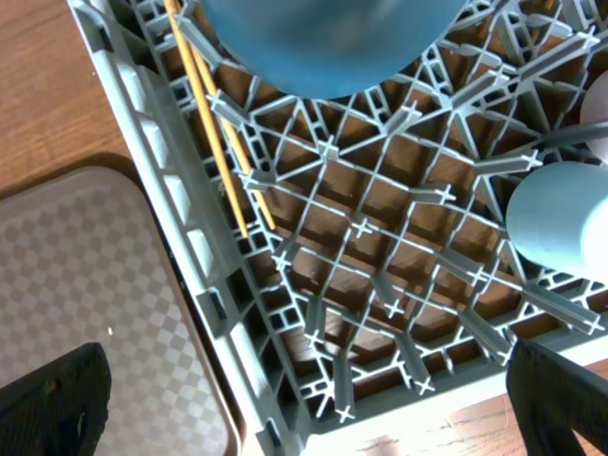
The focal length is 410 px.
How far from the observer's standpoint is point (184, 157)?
0.305 meters

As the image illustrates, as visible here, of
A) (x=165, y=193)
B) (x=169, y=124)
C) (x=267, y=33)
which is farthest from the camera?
(x=169, y=124)

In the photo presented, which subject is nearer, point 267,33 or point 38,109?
point 267,33

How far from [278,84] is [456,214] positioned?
17.3 centimetres

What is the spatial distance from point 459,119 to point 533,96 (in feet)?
0.183

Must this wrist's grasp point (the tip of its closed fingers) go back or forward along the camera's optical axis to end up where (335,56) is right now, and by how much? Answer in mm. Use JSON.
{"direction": "forward", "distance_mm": 125}

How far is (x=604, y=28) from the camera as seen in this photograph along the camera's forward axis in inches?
11.68

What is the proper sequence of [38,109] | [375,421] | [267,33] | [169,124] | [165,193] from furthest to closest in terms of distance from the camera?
[38,109], [375,421], [169,124], [165,193], [267,33]

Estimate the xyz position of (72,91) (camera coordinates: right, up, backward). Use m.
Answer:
(-0.198, 0.116, -0.346)

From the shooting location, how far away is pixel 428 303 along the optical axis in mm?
331

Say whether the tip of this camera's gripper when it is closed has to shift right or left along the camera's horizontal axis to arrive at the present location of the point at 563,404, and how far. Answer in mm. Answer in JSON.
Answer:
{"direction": "right", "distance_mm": 50}

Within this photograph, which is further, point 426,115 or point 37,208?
point 37,208

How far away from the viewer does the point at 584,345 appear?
1.020 feet

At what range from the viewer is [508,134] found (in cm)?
31.4

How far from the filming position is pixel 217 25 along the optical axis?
251 millimetres

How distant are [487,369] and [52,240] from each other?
38.1 centimetres

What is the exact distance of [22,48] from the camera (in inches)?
13.59

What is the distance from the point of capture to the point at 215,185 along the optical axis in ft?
1.082

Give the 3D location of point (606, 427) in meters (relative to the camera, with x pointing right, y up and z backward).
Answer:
(0.049, -0.032, -0.067)

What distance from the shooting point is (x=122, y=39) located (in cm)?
27.9

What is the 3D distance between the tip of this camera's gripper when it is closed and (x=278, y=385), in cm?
22.5

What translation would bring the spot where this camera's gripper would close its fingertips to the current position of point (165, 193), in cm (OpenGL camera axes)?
(-8.3, 5.6, -15.4)

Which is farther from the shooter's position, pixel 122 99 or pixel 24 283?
pixel 24 283

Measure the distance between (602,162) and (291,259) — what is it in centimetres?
23.6

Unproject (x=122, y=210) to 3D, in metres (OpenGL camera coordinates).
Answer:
(-0.157, 0.015, -0.351)

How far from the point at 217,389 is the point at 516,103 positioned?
0.335 m

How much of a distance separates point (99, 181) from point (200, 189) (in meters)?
0.104
